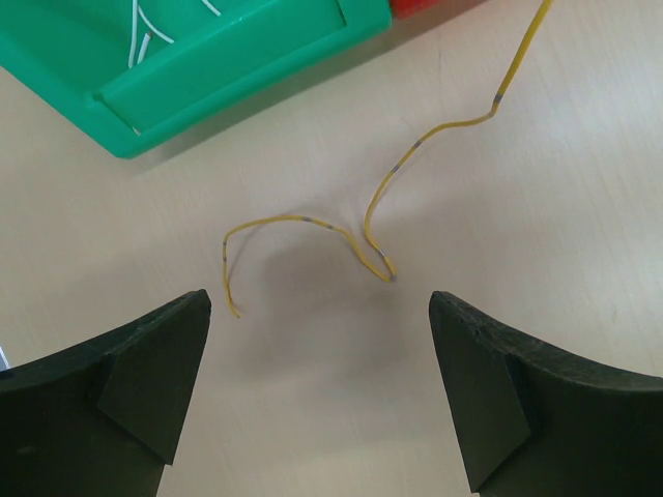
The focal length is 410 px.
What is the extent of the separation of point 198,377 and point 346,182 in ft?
0.410

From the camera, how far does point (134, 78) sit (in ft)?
0.467

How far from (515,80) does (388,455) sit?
0.176 m

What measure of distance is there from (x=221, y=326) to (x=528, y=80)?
17.5 centimetres

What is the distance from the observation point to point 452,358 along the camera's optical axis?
12.5 cm

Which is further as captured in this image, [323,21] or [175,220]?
[175,220]

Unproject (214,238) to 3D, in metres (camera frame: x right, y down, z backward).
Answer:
(-0.057, -0.008, -0.195)

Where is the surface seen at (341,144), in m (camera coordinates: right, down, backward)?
(0.003, -0.048, -0.176)

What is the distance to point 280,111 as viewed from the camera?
0.588 ft

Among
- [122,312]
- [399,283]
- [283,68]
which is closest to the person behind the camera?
[283,68]

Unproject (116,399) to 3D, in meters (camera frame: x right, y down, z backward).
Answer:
(-0.048, 0.032, -0.088)

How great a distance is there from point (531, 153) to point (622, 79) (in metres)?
0.041

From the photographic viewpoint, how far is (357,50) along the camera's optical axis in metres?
0.169

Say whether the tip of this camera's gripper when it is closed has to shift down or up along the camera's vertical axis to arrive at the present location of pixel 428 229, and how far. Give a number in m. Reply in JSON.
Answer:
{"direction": "up", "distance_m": 0.027}

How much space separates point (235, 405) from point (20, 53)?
0.169 metres

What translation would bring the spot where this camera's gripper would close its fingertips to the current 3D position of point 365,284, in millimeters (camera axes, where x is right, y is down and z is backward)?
(20, -3, -35)

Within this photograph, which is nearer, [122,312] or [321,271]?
[321,271]

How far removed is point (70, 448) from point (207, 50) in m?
0.124

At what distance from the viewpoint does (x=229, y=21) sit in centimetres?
13.3

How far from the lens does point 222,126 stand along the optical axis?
18.5 centimetres

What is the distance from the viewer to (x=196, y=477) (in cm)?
21.9

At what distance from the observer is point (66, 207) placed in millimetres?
208

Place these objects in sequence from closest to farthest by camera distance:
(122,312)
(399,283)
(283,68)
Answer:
(283,68) → (399,283) → (122,312)

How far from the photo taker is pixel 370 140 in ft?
0.570

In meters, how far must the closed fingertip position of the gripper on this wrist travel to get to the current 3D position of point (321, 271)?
0.038

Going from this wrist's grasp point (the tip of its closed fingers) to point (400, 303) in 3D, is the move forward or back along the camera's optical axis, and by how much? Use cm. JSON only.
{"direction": "forward", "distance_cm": 3.3}

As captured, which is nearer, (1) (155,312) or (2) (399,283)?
(1) (155,312)
